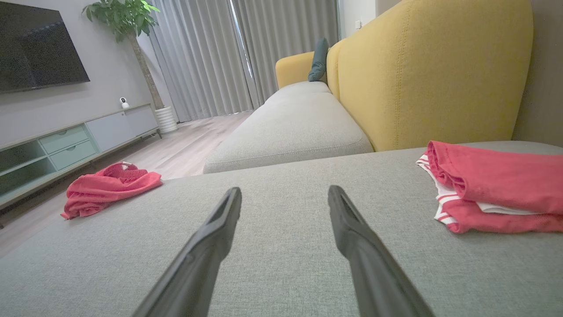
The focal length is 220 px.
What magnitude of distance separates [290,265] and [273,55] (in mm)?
3798

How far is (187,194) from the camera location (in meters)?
0.42

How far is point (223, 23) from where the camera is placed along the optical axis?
330.9 cm

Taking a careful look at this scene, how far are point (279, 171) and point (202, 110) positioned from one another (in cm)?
400.7

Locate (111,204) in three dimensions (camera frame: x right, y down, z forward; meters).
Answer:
(-0.370, 0.061, 0.463)

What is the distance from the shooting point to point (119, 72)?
9.438 feet

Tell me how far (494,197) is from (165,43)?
4.54 m

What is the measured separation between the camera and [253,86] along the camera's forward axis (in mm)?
3687

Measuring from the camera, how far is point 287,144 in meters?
0.68

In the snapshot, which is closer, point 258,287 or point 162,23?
point 258,287

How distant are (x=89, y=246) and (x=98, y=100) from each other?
312.2cm

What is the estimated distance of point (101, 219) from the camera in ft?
1.33

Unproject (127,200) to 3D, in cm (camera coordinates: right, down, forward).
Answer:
(-33.2, 5.3, 46.0)

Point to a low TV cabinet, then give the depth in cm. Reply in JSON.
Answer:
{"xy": [74, 141], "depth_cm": 194.0}

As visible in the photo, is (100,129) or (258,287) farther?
(100,129)

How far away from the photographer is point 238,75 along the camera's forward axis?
3.62 meters

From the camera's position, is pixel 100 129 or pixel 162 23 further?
pixel 162 23

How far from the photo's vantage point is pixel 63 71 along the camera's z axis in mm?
2112
